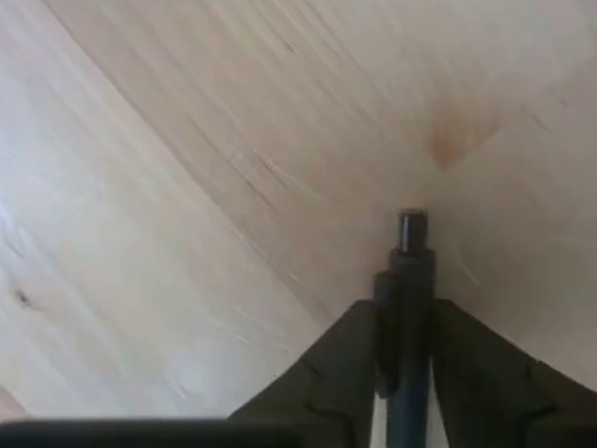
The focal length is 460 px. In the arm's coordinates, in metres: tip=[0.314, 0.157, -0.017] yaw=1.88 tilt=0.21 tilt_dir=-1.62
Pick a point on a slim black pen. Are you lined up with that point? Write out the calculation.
Slim black pen: at (406, 310)
Spot straight below the gripper: (411, 321)
Gap right in the picture ≈ 0.000 m
Gap up in the picture ≈ 0.007 m
Picture right, in the arm's axes = (cos(yaw), sin(yaw)) = (cos(1.88), sin(1.88)) = (-0.304, 0.953)
Picture up, in the arm's axes = (-sin(yaw), cos(yaw)) = (-0.953, -0.304)
Move = gap right · picture right + gap up · picture up = 0.000 · (-0.304, 0.953) + 0.007 · (-0.953, -0.304) = (-0.007, -0.002) m
Goal = tip + move = (0.314, 0.157) + (-0.007, -0.002) = (0.307, 0.155) m
Distance to move = √((-0.007)² + (-0.002)²) = 0.007 m
Lined up (within 0.02 m)? 0.007 < 0.02, so yes
